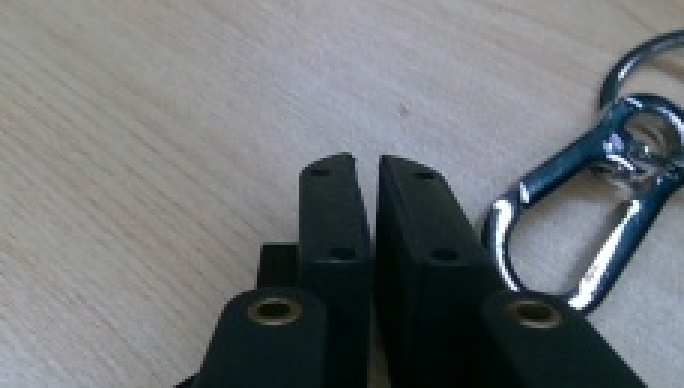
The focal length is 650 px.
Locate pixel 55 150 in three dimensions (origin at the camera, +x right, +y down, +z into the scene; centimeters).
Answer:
(-5.5, -0.8, 12.2)

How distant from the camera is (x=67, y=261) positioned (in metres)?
0.113

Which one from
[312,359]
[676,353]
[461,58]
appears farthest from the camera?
[461,58]

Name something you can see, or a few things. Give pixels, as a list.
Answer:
- silver metal carabiner keyring (634, 168)

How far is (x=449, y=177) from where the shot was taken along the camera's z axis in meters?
0.117

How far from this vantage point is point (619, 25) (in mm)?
130

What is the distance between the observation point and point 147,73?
0.129 metres

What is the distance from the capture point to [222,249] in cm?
11.3

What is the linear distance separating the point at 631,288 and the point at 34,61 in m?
0.121

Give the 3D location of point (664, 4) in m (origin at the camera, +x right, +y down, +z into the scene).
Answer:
(0.064, -0.038, 0.131)

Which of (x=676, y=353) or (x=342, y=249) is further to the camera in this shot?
(x=676, y=353)

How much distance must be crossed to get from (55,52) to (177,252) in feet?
0.176

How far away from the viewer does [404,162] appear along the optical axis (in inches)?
3.76

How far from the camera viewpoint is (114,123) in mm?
124

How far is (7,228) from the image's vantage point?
11.6 centimetres

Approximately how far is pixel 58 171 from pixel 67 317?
2.9 centimetres

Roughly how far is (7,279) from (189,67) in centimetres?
5.2

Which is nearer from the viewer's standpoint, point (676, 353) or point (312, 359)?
point (312, 359)
